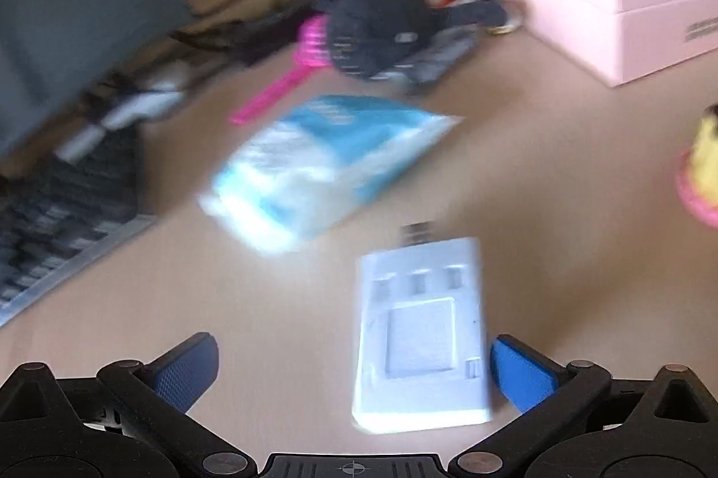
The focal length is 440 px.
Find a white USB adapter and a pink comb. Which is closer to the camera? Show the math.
White USB adapter: at (422, 342), depth ≈ 15.5 cm
Pink comb: at (287, 78), depth ≈ 35.9 cm
Depths: 15.5 < 35.9
Answer: white USB adapter
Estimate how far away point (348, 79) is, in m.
0.332
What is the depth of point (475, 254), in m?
0.171
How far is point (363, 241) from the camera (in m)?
0.222
